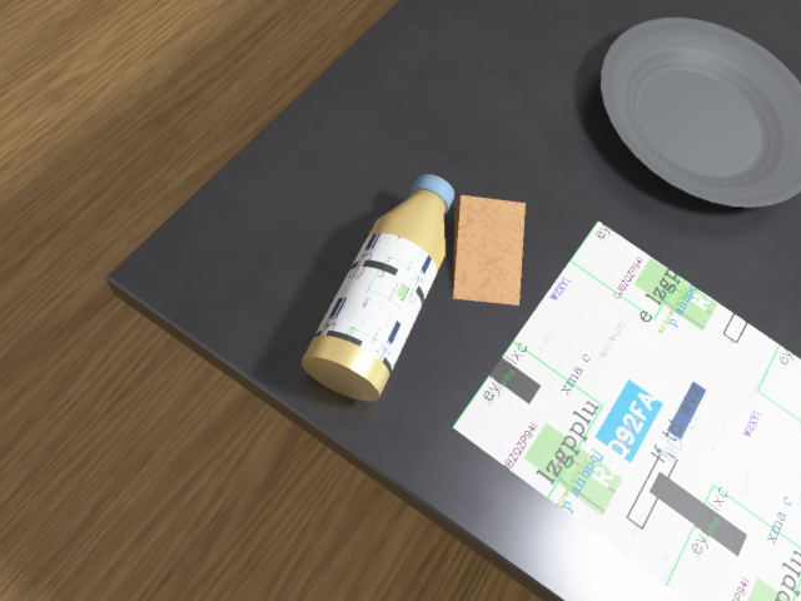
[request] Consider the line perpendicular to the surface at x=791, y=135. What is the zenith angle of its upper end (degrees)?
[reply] 30°
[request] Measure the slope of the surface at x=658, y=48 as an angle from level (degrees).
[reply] 29°
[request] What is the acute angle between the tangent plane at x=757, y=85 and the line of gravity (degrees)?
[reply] 63°
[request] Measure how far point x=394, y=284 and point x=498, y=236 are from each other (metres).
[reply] 0.111m
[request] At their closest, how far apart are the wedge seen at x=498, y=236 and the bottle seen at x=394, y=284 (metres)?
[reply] 0.007m
